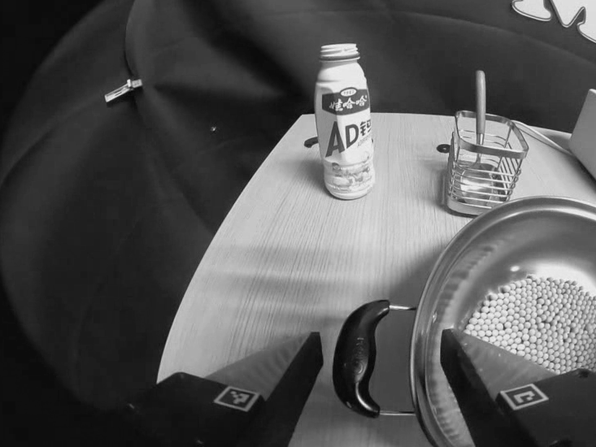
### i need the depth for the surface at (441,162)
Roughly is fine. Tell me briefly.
Its depth is about 33 cm.

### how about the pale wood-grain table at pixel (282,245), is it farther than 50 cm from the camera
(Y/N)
N

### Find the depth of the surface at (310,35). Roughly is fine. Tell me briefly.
It's roughly 42 cm from the lens.

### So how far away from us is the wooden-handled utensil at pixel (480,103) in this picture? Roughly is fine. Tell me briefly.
That's 23 cm.

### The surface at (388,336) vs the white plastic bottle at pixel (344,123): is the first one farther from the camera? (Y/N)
N

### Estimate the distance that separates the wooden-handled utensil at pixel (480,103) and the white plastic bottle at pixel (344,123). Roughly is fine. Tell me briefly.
It comes to 18 cm.

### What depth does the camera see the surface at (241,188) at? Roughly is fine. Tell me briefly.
69 cm or so.

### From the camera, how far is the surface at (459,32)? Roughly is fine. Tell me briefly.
It's roughly 34 cm from the lens.

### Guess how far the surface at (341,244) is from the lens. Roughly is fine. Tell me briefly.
Around 26 cm.

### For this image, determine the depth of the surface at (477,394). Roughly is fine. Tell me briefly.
Close to 6 cm.

